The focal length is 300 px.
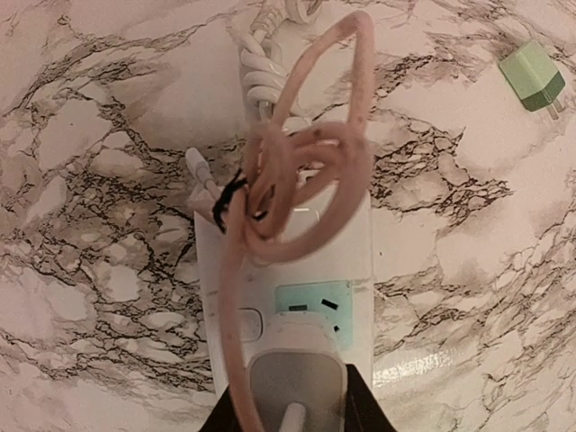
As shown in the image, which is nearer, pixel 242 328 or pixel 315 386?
pixel 315 386

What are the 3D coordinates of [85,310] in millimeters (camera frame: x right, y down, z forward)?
(-125, 53, 149)

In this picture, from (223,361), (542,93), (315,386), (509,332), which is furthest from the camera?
(509,332)

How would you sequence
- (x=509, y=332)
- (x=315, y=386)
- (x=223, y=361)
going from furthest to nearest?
1. (x=509, y=332)
2. (x=223, y=361)
3. (x=315, y=386)

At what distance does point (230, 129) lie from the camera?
0.156 metres

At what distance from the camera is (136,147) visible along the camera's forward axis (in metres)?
0.151

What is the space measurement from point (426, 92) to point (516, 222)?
110 mm

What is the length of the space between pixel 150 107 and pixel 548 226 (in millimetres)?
287

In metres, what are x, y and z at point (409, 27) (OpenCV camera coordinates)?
(0.078, -0.131, 0.166)

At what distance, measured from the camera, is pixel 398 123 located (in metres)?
0.165

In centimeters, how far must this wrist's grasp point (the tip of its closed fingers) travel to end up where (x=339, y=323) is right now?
4.4

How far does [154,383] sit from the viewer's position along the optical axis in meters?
0.153

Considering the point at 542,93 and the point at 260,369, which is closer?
the point at 260,369

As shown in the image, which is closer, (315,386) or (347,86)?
(315,386)

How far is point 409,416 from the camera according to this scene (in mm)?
168

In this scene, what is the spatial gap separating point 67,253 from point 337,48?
0.203 m

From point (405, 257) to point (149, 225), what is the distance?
0.144 m

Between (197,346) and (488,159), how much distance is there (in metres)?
0.215

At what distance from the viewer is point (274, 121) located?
147mm

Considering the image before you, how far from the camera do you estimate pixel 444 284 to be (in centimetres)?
16.9

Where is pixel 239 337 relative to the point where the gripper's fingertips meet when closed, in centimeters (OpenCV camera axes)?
(-2.5, -0.2, 3.4)

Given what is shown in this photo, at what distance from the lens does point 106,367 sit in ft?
0.492

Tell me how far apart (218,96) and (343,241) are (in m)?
0.103

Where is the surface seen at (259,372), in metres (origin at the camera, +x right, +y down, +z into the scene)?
(-0.009, 0.038, 0.071)

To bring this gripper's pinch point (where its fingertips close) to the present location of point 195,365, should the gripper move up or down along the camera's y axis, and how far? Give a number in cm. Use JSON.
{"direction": "down", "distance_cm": 2.9}

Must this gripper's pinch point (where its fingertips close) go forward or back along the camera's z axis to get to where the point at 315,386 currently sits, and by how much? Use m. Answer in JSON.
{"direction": "back", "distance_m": 0.023}

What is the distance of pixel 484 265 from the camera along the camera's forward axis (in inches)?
6.76
